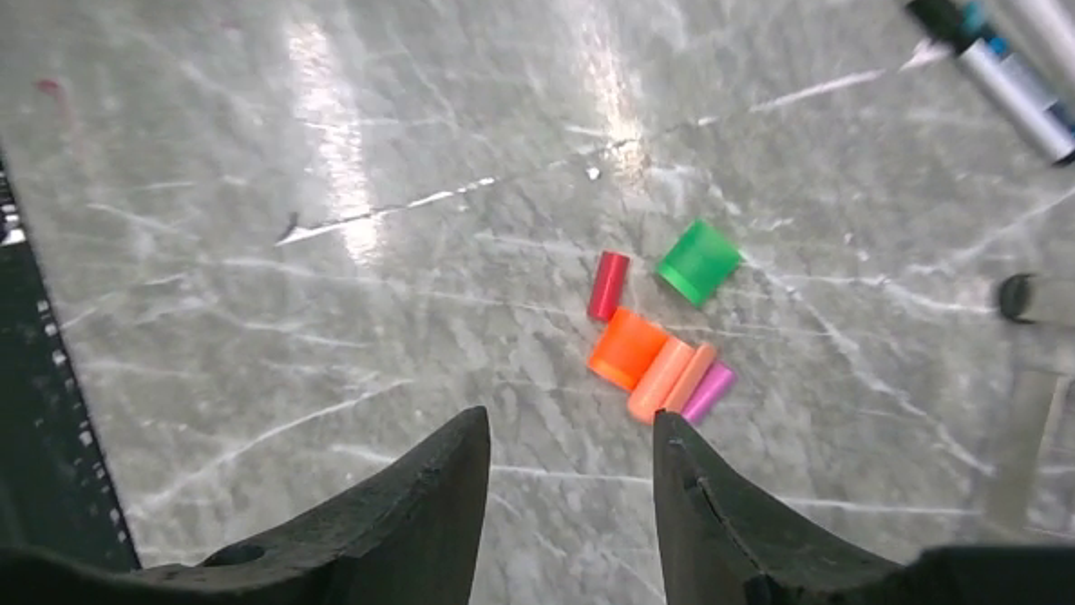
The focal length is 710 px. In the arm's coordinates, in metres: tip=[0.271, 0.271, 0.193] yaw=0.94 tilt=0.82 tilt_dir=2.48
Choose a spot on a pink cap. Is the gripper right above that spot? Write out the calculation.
Pink cap: at (713, 386)
Going straight down, the gripper lands at: (574, 358)
Error right in the image ≈ 0.063 m
Error up in the image ≈ -0.012 m
Image right, in the arm's axes = (cos(yaw), sin(yaw)) = (cos(0.94), sin(0.94)) = (0.590, 0.808)
Image up, in the arm's axes = (-sin(yaw), cos(yaw)) = (-0.808, 0.590)
Move = error right × image right + error up × image up = 0.063 × (0.590, 0.808) + (-0.012) × (-0.808, 0.590) = (0.047, 0.044) m
New position = tip + move = (0.271, 0.271) + (0.047, 0.044) = (0.318, 0.315) m
Distance to move = √(0.047² + 0.044²) = 0.064 m
Lined up (within 0.02 m)? 0.064 ≥ 0.02, so no
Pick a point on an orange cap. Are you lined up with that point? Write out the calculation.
Orange cap: at (634, 341)
Going straight down, the gripper lands at: (574, 358)
Error right in the image ≈ 0.028 m
Error up in the image ≈ 0.008 m
Image right, in the arm's axes = (cos(yaw), sin(yaw)) = (cos(0.94), sin(0.94)) = (0.590, 0.808)
Image up, in the arm's axes = (-sin(yaw), cos(yaw)) = (-0.808, 0.590)
Move = error right × image right + error up × image up = 0.028 × (0.590, 0.808) + 0.008 × (-0.808, 0.590) = (0.010, 0.027) m
New position = tip + move = (0.271, 0.271) + (0.010, 0.027) = (0.281, 0.298) m
Distance to move = √(0.010² + 0.027²) = 0.029 m
Lined up (within 0.02 m)? 0.029 ≥ 0.02, so no
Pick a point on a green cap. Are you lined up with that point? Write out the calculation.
Green cap: at (701, 259)
Going straight down, the gripper lands at: (574, 358)
Error right in the image ≈ 0.056 m
Error up in the image ≈ 0.043 m
Image right, in the arm's axes = (cos(yaw), sin(yaw)) = (cos(0.94), sin(0.94)) = (0.590, 0.808)
Image up, in the arm's axes = (-sin(yaw), cos(yaw)) = (-0.808, 0.590)
Move = error right × image right + error up × image up = 0.056 × (0.590, 0.808) + 0.043 × (-0.808, 0.590) = (-0.002, 0.071) m
New position = tip + move = (0.271, 0.271) + (-0.002, 0.071) = (0.269, 0.342) m
Distance to move = √((-0.002)² + 0.071²) = 0.071 m
Lined up (within 0.02 m)? 0.071 ≥ 0.02, so no
